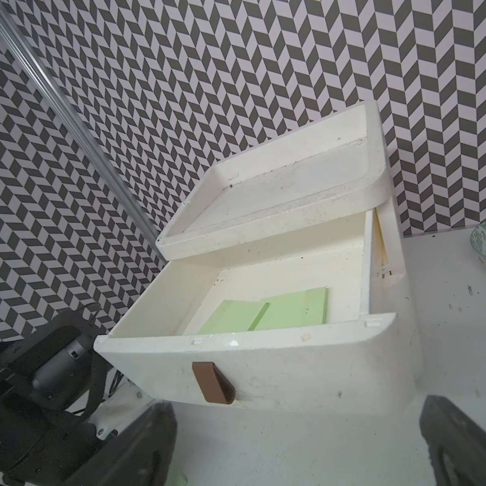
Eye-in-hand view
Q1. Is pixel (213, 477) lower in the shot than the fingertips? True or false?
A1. True

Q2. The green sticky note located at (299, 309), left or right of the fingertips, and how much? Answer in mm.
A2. right by 18

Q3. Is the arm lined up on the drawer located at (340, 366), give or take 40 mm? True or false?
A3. False

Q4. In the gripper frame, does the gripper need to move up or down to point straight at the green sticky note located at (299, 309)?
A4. down

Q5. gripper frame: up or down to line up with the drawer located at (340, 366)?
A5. down

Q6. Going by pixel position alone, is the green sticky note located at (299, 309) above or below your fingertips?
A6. Above

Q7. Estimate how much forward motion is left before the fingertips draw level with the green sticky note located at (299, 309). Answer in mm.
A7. 152

